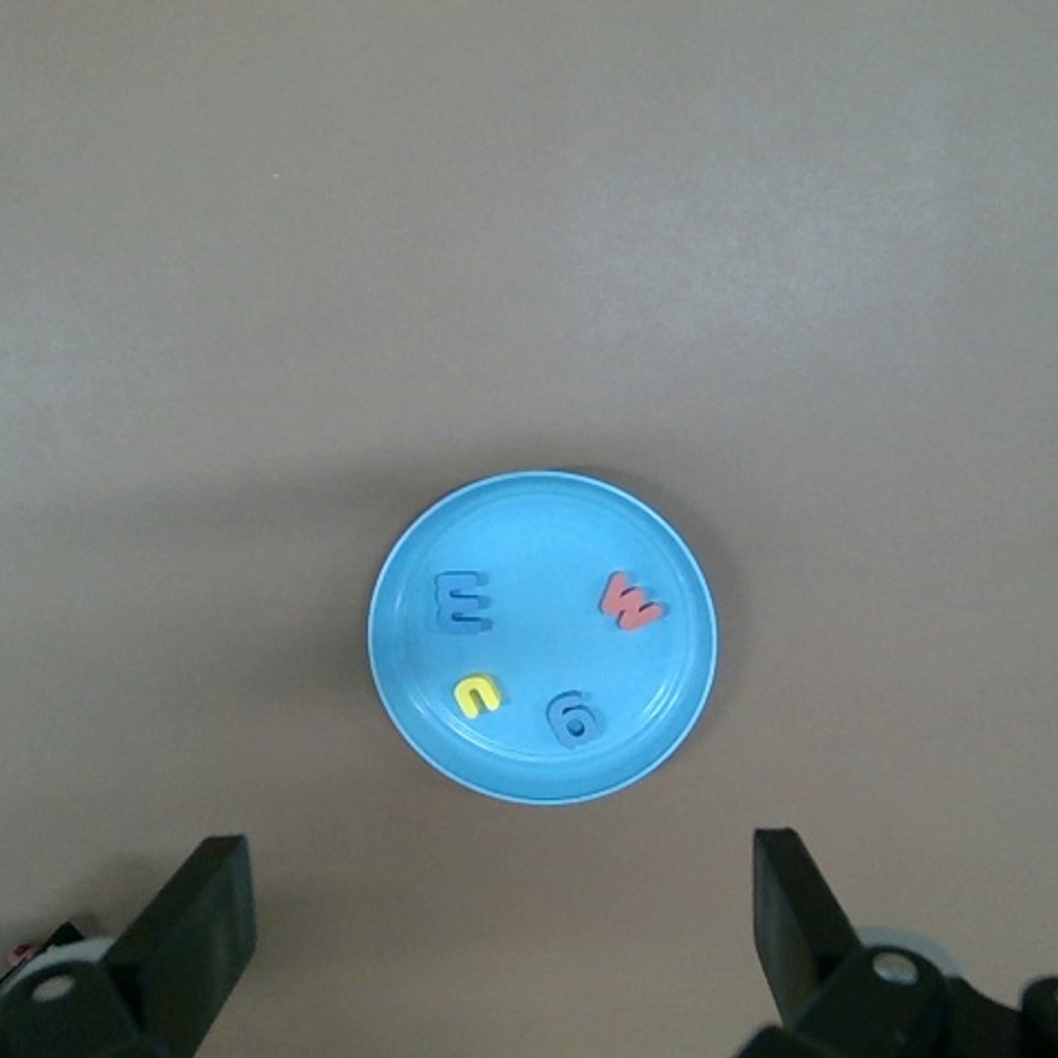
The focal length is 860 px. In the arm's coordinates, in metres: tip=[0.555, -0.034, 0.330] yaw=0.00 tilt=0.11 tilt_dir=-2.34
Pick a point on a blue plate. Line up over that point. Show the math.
Blue plate: at (541, 638)
Where the gripper would land: (578, 526)
Gap right in the image ≈ -0.022 m
Gap up in the image ≈ -0.067 m
Image right, in the arm's axes = (cos(yaw), sin(yaw)) = (cos(0.00), sin(0.00)) = (1.000, 0.000)
Image up, in the arm's axes = (-sin(yaw), cos(yaw)) = (0.000, 1.000)
Move = gap right · image right + gap up · image up = -0.022 · (1.000, 0.000) + (-0.067) · (0.000, 1.000) = (-0.022, -0.067) m
Goal = tip + move = (0.555, -0.034) + (-0.022, -0.067) = (0.533, -0.101) m
Distance to move = √((-0.022)² + (-0.067)²) = 0.071 m
Lined up before the move (within 0.02 m)? 0.071 ≥ 0.02, so no
